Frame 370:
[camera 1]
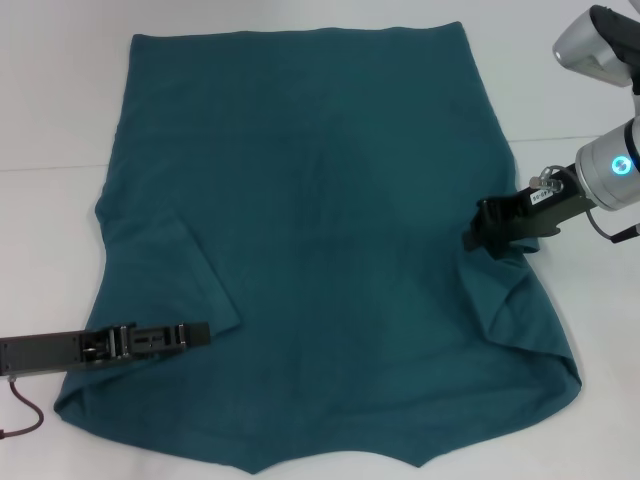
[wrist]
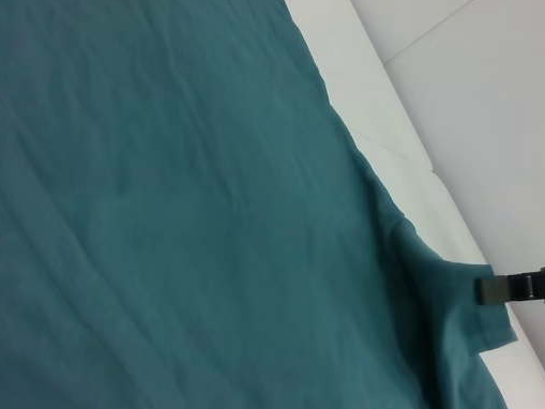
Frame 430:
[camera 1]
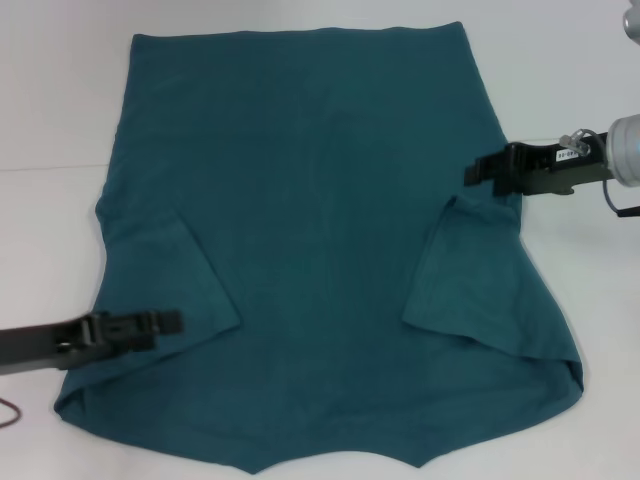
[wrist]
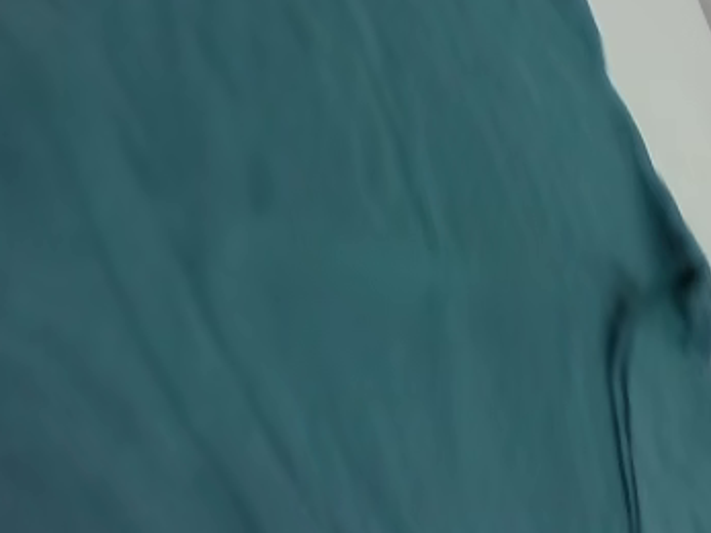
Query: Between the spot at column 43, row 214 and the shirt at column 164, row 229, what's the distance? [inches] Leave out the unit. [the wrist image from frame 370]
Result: 2.8
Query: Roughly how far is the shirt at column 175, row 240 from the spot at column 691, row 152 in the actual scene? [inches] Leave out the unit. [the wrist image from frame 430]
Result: 19.7
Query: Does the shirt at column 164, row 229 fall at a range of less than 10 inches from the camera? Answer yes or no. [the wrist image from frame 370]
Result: no
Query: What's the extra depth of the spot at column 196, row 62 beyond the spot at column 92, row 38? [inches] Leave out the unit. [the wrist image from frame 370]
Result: 3.5
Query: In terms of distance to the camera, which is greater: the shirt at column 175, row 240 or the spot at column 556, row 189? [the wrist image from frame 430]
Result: spot at column 556, row 189
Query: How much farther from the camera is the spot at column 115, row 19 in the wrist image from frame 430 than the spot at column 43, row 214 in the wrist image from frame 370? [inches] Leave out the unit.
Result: 2.3
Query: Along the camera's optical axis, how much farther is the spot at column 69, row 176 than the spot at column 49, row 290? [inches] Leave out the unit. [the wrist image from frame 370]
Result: 1.7
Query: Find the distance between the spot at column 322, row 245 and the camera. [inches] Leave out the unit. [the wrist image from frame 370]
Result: 18.3
